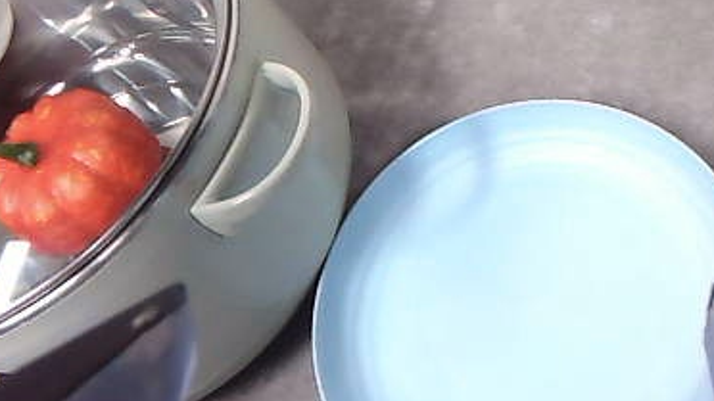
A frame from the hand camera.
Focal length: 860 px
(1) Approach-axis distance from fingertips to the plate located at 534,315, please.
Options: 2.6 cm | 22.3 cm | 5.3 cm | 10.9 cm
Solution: 22.3 cm
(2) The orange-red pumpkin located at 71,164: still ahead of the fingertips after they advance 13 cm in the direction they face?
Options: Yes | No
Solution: Yes
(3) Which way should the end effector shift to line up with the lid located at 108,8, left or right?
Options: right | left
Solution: left
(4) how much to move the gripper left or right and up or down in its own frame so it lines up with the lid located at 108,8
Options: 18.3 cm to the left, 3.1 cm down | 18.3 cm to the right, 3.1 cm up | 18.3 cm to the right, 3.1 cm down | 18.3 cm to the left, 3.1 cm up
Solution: 18.3 cm to the left, 3.1 cm down
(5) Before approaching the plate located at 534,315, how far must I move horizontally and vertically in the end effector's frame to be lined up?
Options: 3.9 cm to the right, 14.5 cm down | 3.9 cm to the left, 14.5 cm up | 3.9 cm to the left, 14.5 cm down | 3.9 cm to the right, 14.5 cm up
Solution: 3.9 cm to the right, 14.5 cm down
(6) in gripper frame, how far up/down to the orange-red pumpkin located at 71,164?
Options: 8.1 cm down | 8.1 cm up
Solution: 8.1 cm down
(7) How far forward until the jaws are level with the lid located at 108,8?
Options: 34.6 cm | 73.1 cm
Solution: 34.6 cm
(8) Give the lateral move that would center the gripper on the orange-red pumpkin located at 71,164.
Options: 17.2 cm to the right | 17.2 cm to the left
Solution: 17.2 cm to the left
